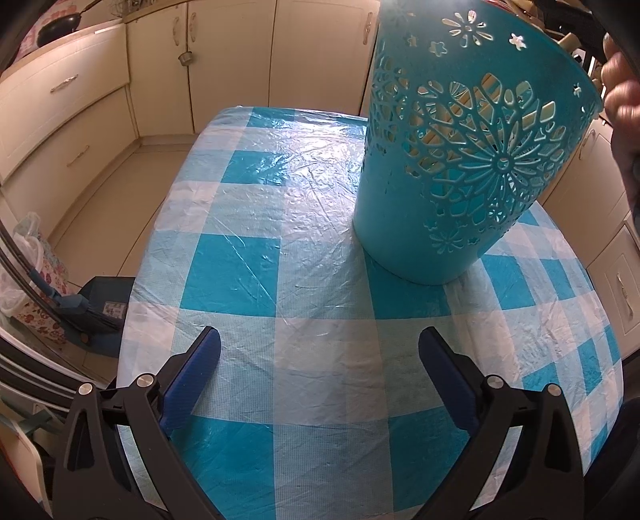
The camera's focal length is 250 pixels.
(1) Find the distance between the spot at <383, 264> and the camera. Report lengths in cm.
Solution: Roughly 15.8 cm
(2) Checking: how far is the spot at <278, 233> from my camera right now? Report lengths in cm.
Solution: Roughly 16.5 cm
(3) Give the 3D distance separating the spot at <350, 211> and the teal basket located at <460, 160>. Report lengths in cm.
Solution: Roughly 11.1 cm
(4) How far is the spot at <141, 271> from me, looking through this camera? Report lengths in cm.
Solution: Roughly 12.9 cm
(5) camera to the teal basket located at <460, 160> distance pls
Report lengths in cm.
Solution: Roughly 8.3 cm
